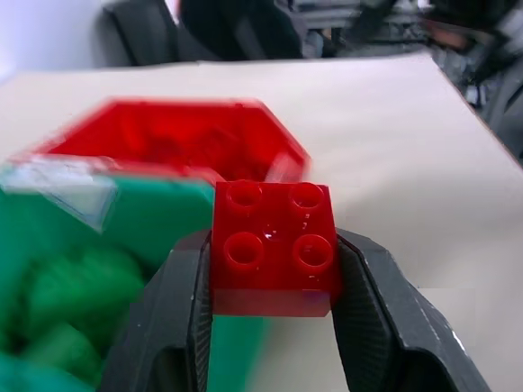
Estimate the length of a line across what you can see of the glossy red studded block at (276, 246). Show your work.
Physical span ≈ 3.7 cm
Opposite edges: (275, 315), (277, 182)
Span in pixels = √((277 - 275)² + (315 - 182)²) = 133 px
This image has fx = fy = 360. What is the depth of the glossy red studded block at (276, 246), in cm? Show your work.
Depth = focal length × physical span / span in pixels = 360 × 3.7 / 133 = 10.0 cm
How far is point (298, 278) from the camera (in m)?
0.09
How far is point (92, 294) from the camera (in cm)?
19.2
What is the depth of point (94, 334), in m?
0.19
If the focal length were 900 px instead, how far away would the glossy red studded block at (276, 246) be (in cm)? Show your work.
Depth = focal length × physical span / span in pixels = 900 × 3.7 / 133 = 25.0 cm
